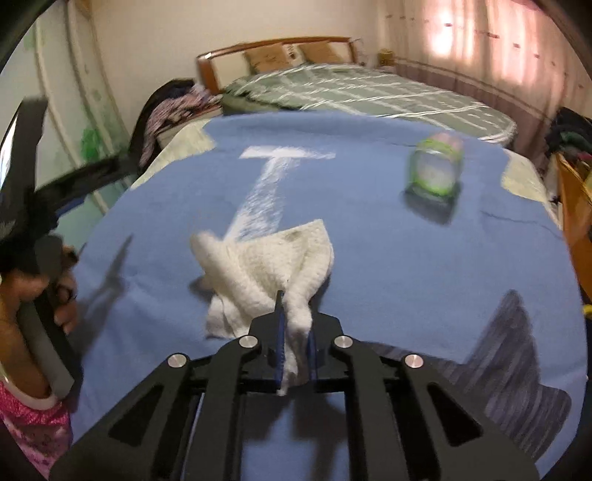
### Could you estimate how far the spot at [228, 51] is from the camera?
152.1 centimeters

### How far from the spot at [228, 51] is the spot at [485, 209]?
237.5 centimeters

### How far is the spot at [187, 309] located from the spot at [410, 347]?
14.6 centimeters

